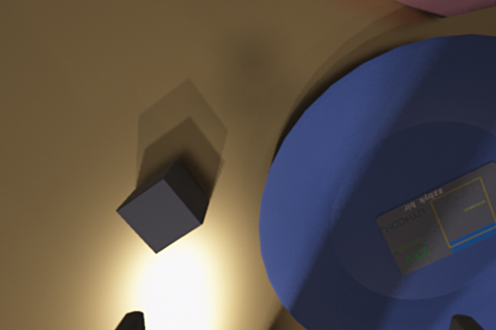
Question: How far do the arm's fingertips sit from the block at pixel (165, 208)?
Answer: Around 13.7 centimeters, I'd say.

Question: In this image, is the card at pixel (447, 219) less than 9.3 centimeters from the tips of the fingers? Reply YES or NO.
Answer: NO

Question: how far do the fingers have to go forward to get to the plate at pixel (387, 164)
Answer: Approximately 15.4 centimeters.

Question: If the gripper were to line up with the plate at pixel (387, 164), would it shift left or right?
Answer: Confirmed: right.

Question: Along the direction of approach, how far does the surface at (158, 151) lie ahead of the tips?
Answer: About 15.5 centimeters.

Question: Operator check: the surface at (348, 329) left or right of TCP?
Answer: right

